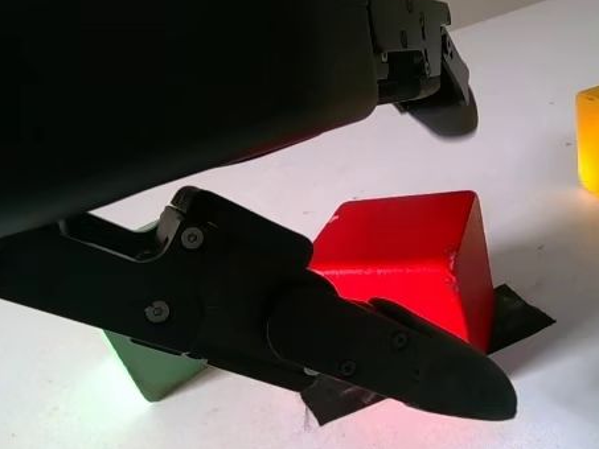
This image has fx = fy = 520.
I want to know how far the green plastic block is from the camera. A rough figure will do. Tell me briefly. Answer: Roughly 18 cm.
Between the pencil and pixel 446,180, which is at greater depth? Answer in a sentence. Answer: I can't spot any pencil.
